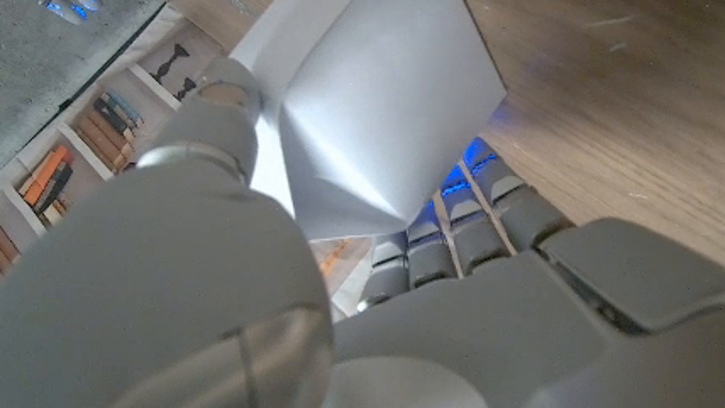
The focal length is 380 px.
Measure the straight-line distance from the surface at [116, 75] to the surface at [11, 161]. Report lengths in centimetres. My estimate is 24.1 cm.
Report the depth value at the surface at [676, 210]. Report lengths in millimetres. Roughly 141 mm.
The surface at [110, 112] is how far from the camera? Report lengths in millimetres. Its depth is about 771 mm.
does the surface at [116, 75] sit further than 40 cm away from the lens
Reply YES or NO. YES.
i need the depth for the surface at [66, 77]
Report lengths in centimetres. 82.5 cm or so.
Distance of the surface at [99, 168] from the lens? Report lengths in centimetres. Roughly 74.4 cm.
